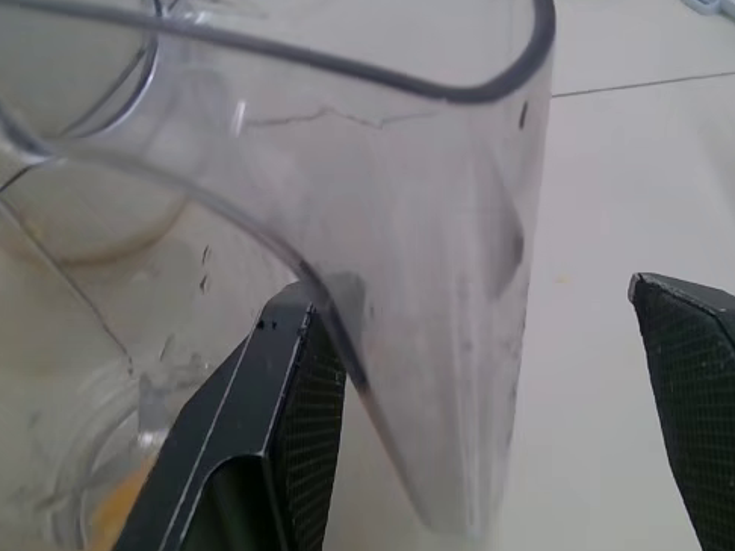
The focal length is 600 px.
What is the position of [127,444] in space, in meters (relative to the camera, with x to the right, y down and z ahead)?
(-0.064, 0.045, 0.164)

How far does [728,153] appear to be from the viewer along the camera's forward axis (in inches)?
9.67

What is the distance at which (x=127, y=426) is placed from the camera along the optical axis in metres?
0.165

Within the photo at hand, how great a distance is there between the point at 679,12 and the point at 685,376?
1.056ft

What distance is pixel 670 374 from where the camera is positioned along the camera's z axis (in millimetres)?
84

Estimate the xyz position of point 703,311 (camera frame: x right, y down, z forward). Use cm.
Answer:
(4.3, 0.5, 7.4)

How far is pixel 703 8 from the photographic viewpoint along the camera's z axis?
0.315 meters

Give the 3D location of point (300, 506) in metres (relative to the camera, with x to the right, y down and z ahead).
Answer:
(-0.007, 0.025, 0.067)

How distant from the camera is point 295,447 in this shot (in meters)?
0.067

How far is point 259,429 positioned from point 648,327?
0.064m

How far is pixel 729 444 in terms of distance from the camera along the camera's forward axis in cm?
6.7

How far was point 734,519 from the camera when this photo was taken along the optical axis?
0.066m

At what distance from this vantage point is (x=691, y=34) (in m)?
0.307

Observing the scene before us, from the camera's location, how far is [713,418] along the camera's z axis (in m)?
0.071
